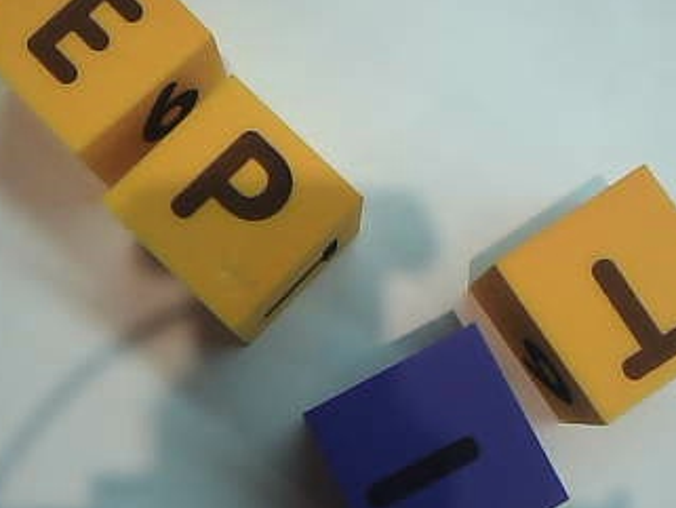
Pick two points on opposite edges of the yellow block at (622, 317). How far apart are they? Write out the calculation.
Real size ≈ 5.0 cm
Edge pixels: (556, 222), (667, 381)
Size in pixels = √((667 - 556)² + (381 - 222)²) = 194 px
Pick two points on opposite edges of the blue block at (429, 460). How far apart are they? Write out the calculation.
Real size ≈ 4.9 cm
Edge pixels: (350, 503), (520, 412)
Size in pixels = √((520 - 350)² + (503 - 412)²) = 193 px
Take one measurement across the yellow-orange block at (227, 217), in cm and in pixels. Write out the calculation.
Real size ≈ 4.9 cm
Edge pixels: (173, 272), (303, 142)
Size in pixels = √((303 - 173)² + (272 - 142)²) = 184 px
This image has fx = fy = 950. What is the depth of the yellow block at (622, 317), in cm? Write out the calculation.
Depth = focal length × real size / size in pixels = 950 × 5.0 / 194 = 24.5 cm
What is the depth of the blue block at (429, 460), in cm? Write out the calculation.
Depth = focal length × real size / size in pixels = 950 × 4.9 / 193 = 24.1 cm
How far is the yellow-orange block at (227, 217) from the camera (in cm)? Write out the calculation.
Depth = focal length × real size / size in pixels = 950 × 4.9 / 184 = 25.3 cm
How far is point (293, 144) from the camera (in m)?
0.257
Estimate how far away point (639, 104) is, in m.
0.313
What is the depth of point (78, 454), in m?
0.290
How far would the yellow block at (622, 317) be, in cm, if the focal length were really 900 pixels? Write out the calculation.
Depth = focal length × real size / size in pixels = 900 × 5.0 / 194 = 23.2 cm
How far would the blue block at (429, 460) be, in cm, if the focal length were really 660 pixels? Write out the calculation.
Depth = focal length × real size / size in pixels = 660 × 4.9 / 193 = 16.8 cm
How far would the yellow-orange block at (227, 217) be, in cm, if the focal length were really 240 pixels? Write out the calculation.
Depth = focal length × real size / size in pixels = 240 × 4.9 / 184 = 6.4 cm
